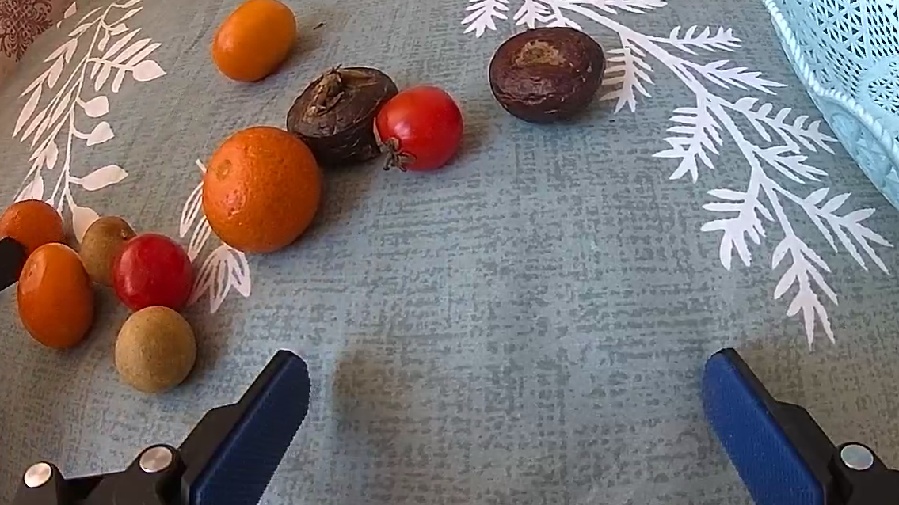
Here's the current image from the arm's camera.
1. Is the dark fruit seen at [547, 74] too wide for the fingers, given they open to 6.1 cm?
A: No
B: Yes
A
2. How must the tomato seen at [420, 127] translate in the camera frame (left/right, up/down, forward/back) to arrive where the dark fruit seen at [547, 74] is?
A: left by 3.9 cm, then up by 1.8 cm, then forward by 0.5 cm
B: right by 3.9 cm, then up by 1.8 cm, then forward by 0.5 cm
B
